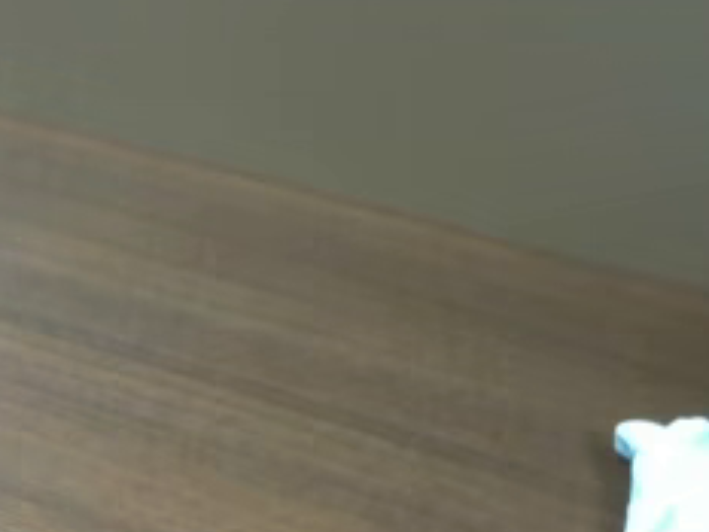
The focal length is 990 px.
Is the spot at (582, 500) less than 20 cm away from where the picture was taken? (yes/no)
no
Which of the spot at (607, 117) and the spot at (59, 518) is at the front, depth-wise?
spot at (59, 518)
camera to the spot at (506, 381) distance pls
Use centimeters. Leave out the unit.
48.9
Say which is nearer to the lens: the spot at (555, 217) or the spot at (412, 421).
spot at (412, 421)
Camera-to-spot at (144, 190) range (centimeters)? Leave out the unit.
61.1
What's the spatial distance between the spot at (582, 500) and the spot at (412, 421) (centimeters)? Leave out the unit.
7.9
